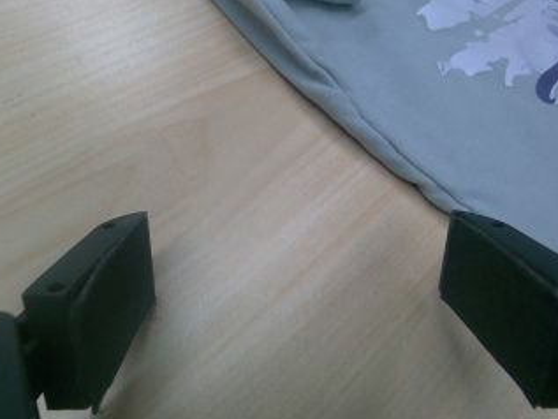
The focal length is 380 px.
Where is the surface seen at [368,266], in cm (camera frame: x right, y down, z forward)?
(2.6, 1.7, 11.4)

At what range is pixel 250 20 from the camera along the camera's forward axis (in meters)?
0.150

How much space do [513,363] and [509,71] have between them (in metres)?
0.134

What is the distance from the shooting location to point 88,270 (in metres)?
0.065

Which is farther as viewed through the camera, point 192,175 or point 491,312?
point 192,175

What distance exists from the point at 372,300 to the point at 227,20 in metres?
0.128

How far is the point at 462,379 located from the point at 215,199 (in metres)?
0.084

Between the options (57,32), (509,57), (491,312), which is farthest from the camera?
(509,57)

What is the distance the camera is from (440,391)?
0.100m

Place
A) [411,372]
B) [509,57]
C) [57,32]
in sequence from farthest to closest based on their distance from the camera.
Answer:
[509,57] > [57,32] > [411,372]

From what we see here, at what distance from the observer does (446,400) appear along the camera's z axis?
9.9 cm

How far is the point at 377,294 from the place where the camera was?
11.0cm

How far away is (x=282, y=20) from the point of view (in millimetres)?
140

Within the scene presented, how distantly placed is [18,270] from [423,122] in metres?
0.138

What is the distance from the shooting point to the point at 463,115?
14.5 cm

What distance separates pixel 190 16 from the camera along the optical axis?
160 mm

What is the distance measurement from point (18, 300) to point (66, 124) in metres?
0.060

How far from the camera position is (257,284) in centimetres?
10.7

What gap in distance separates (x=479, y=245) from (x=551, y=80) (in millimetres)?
124

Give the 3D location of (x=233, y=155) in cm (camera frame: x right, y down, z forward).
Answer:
(-1.5, -1.8, 12.7)

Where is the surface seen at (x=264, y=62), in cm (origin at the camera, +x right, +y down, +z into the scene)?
(-0.6, -5.8, 15.1)

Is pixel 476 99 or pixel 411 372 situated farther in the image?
pixel 476 99

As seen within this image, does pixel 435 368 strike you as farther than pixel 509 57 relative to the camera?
No
